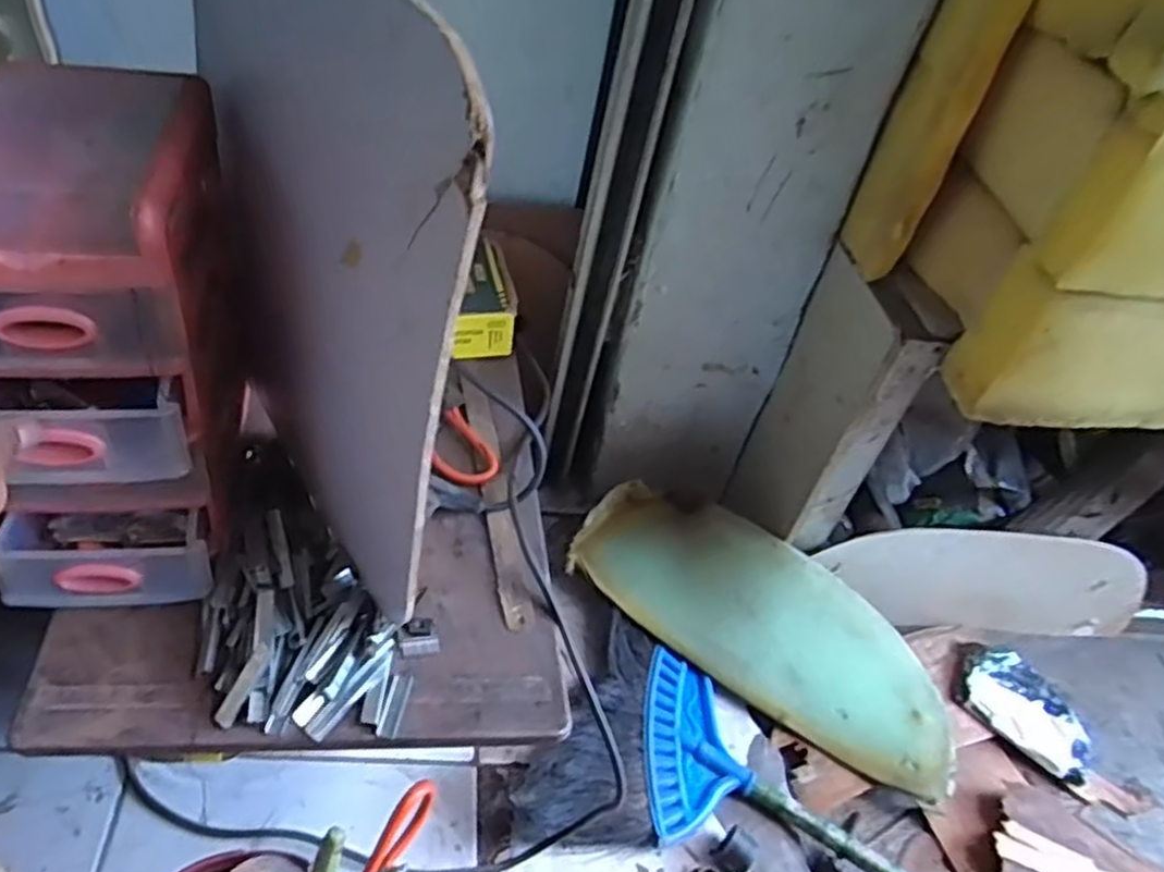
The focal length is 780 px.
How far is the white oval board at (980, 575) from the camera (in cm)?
85.3
